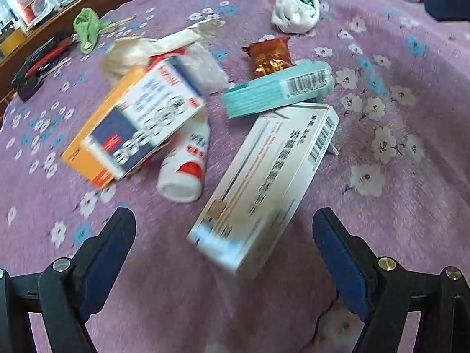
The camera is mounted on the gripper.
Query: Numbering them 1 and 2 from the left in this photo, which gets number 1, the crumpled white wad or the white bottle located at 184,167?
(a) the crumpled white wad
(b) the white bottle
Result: b
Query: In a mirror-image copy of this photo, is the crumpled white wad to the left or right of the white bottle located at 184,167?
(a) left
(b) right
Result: a
